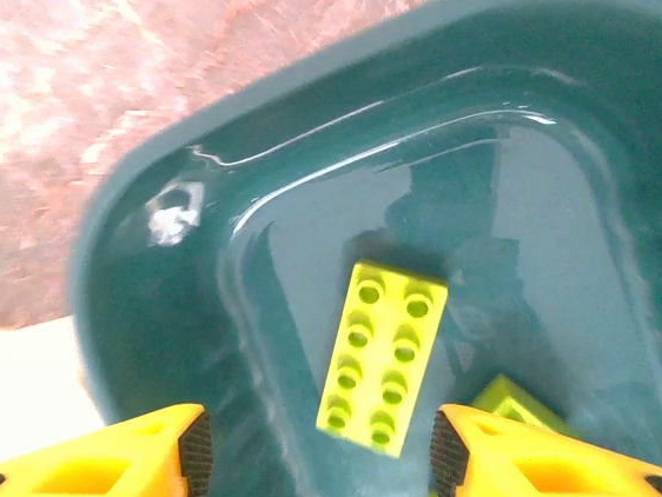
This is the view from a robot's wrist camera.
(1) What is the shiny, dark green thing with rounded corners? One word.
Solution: Tub
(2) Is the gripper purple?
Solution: No, it's orange-yellow and black.
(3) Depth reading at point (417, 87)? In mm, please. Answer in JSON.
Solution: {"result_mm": 136}
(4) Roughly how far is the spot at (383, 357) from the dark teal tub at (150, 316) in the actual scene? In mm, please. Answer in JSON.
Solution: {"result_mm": 76}
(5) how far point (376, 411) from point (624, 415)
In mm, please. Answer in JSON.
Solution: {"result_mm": 79}
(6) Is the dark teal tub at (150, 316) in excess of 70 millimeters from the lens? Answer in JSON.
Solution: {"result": true}
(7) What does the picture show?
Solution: A gripper is held over a dark teal tub containing yellow-green toy bricks, with a mottled pinkish surface outside it.
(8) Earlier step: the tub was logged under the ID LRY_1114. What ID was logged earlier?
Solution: LRY_1114
